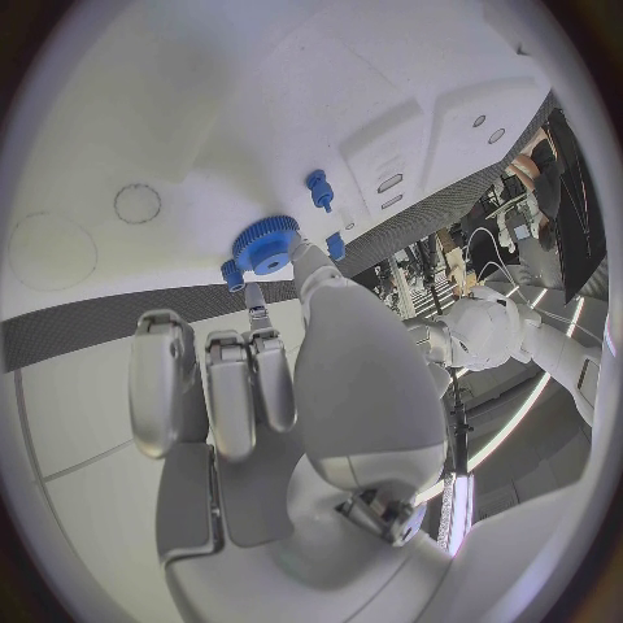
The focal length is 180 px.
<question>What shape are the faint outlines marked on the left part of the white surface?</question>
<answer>Circles</answer>
<question>What depth would a depth sensor at the camera report for the gear near (265, 245) (centimeters)?</question>
<answer>13.4 cm</answer>
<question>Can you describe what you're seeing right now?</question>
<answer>A grey and white robotic hand is reaching toward a blue toothed gear on a white surface, with smaller blue parts nearby and a cluttered room with a white robot arm in the background.</answer>
<question>Tell me how far it is between the blue peg near (316, 191) and point (440, 146). Measure in centimeters.</question>
<answer>11.0 cm</answer>
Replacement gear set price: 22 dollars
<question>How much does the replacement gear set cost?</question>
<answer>22 dollars</answer>
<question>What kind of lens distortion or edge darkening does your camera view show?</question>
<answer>Fisheye distortion with dark corners</answer>
